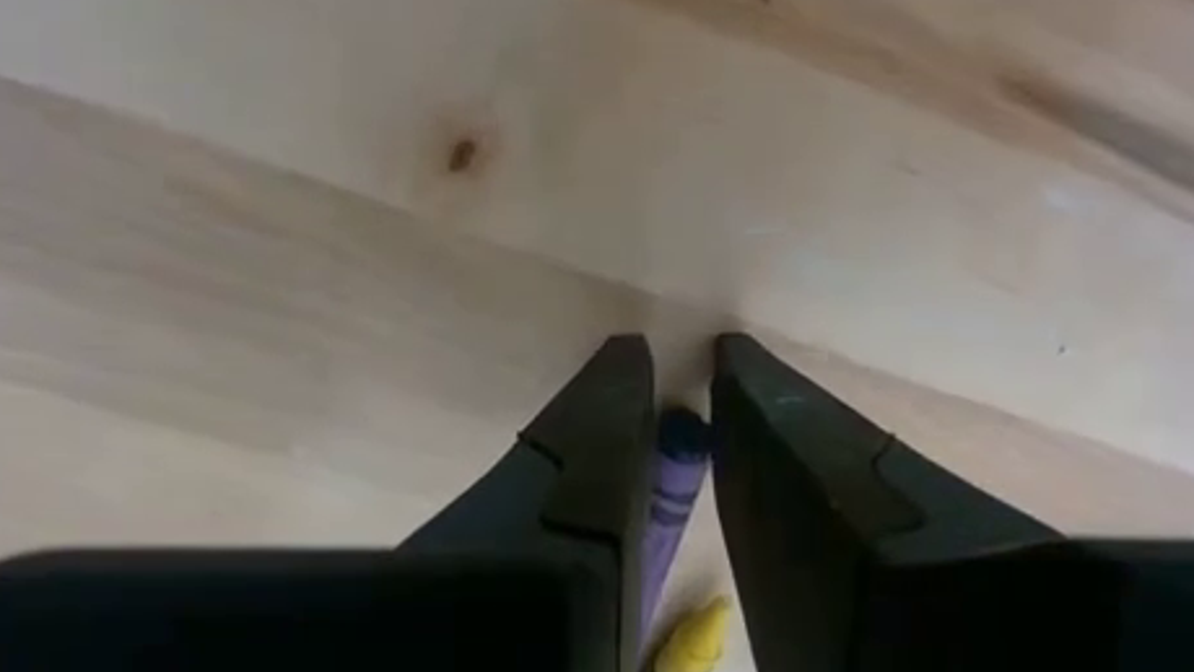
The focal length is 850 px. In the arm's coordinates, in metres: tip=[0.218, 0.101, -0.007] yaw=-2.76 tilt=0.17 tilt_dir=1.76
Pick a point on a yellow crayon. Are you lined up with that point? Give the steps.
Yellow crayon: pixel (689, 652)
Going straight down, the gripper lands at: (698, 366)
Error right in the image: about 0.001 m
Error up in the image: about -0.051 m
Image right, in the arm's axes = (cos(yaw), sin(yaw)) = (cos(-2.76), sin(-2.76)) = (-0.928, -0.372)
Image up, in the arm's axes = (-sin(yaw), cos(yaw)) = (0.372, -0.928)
Move = error right * image right + error up * image up = 0.001 * (-0.928, -0.372) + (-0.051) * (0.372, -0.928) = (-0.020, 0.047) m
Goal = tip + move = (0.218, 0.101) + (-0.020, 0.047) = (0.198, 0.148) m
Length of the move = sqrt((-0.020)^2 + 0.047^2) = 0.051 m
Lined up (within 0.02 m)? 0.051 >= 0.02, so no
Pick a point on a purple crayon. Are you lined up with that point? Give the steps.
Purple crayon: pixel (676, 470)
Going straight down, the gripper lands at: (698, 366)
Error right in the image: about -0.003 m
Error up in the image: about -0.013 m
Image right, in the arm's axes = (cos(yaw), sin(yaw)) = (cos(-2.76), sin(-2.76)) = (-0.928, -0.372)
Image up, in the arm's axes = (-sin(yaw), cos(yaw)) = (0.372, -0.928)
Move = error right * image right + error up * image up = -0.003 * (-0.928, -0.372) + (-0.013) * (0.372, -0.928) = (-0.002, 0.013) m
Goal = tip + move = (0.218, 0.101) + (-0.002, 0.013) = (0.216, 0.114) m
Length of the move = sqrt((-0.002)^2 + 0.013^2) = 0.013 m
Lined up (within 0.02 m)? 0.013 < 0.02, so yes
